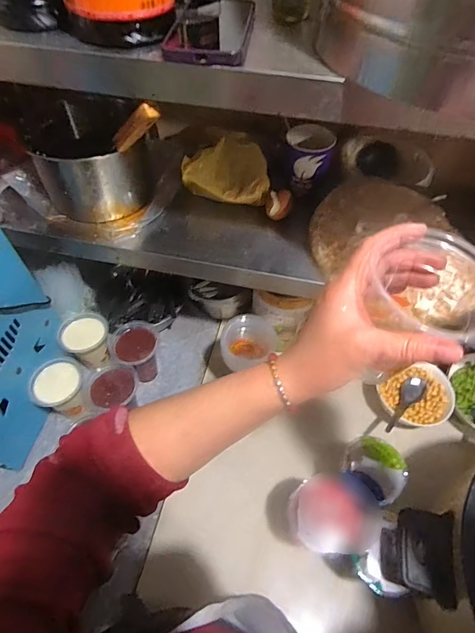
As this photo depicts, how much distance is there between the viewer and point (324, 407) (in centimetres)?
71.4

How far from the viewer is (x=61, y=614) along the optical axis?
242 mm

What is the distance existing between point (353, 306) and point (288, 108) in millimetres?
242

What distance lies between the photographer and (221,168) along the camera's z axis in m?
0.640

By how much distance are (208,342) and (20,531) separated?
1.958 ft

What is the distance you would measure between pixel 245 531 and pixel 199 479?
112 mm

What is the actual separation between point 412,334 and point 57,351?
0.657 metres

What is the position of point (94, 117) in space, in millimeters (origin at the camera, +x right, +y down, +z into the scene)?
(-248, -346, 663)

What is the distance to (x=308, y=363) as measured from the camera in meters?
0.283

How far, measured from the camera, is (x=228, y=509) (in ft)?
2.135

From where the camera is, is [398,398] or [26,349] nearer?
[26,349]

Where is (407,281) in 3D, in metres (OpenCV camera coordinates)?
(0.138, -0.028, 0.310)

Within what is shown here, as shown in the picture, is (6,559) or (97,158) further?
(97,158)

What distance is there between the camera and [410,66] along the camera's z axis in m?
0.349

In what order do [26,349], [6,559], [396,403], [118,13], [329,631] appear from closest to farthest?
[6,559] < [118,13] < [329,631] < [26,349] < [396,403]

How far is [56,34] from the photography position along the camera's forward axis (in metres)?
0.431

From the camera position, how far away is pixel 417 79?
0.352 meters

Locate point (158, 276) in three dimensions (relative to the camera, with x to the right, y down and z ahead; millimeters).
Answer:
(-185, -94, 891)

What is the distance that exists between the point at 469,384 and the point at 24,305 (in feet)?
2.739

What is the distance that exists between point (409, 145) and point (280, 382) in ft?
1.944

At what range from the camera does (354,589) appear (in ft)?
1.931

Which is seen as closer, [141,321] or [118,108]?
[118,108]

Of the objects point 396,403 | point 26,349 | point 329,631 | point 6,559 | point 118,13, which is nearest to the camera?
point 6,559
